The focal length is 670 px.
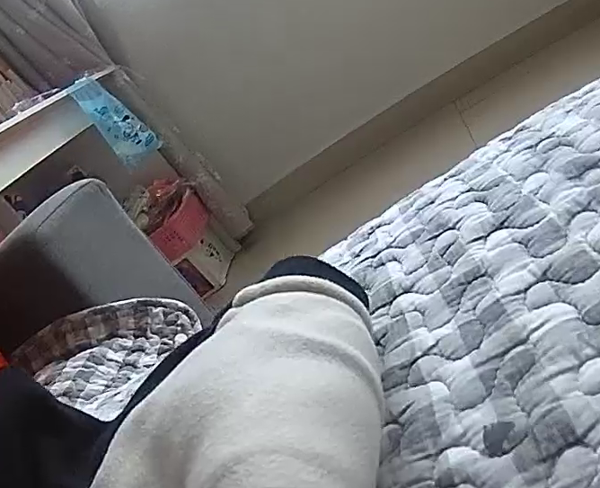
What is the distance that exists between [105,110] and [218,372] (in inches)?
68.66

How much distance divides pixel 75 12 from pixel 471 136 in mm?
1242

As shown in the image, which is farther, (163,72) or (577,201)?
(163,72)

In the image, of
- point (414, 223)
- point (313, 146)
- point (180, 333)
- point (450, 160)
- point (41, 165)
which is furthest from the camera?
point (313, 146)

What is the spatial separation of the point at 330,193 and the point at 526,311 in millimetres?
1871

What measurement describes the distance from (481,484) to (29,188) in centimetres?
192.6

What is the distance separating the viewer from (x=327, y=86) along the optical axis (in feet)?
6.849

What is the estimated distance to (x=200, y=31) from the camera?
2048 mm

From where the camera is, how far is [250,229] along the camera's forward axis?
2203 millimetres

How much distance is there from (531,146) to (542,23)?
72.23 inches

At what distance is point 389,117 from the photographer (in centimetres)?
208.5

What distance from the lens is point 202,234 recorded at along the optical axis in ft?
6.742

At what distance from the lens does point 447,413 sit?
0.620 ft

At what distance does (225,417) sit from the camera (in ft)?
0.481

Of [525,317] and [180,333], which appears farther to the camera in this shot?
[180,333]

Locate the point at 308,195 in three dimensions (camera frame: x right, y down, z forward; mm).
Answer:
(28, -160, 2196)

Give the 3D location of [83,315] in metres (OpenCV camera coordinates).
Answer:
(-0.228, 0.072, 0.682)

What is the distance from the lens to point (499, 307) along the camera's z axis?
217mm

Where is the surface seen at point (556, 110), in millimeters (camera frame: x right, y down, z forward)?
(136, -76, 336)

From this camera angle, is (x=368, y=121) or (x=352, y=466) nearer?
(x=352, y=466)

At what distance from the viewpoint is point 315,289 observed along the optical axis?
8.26 inches

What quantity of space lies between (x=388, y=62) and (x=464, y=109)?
0.960 feet

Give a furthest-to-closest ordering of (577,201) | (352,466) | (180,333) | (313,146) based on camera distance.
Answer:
(313,146) → (180,333) → (577,201) → (352,466)
